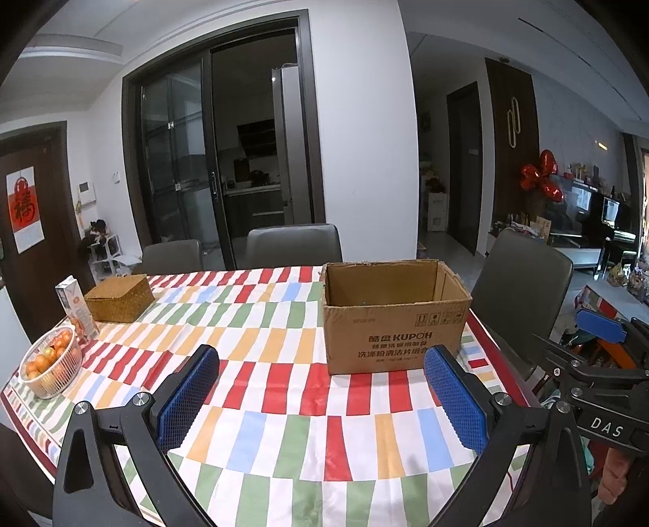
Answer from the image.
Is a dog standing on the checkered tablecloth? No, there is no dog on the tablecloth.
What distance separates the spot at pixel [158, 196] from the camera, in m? That's 1.61 m.
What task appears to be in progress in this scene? A gripper appears to be positioned to handle items on the dining table.
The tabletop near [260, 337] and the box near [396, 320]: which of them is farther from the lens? The tabletop lies farther out.
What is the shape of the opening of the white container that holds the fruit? Round
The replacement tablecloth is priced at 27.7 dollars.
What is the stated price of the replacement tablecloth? 27.7 dollars
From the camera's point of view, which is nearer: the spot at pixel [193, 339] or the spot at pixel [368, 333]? The spot at pixel [368, 333] is in front.
